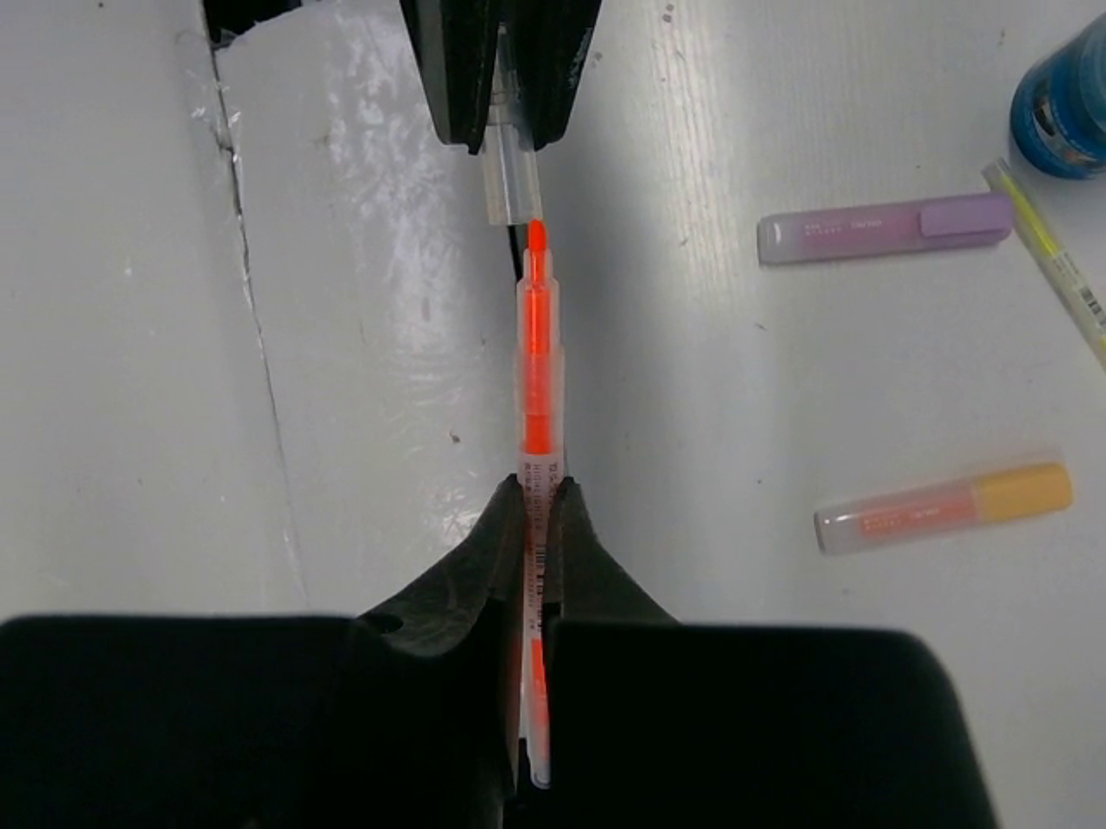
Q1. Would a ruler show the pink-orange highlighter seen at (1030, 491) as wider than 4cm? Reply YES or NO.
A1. NO

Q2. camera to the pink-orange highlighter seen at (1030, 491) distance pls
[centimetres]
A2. ~32.5cm

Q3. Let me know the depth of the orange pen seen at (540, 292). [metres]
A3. ~0.127m

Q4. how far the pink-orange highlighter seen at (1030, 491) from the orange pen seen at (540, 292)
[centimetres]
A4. ~30.9cm

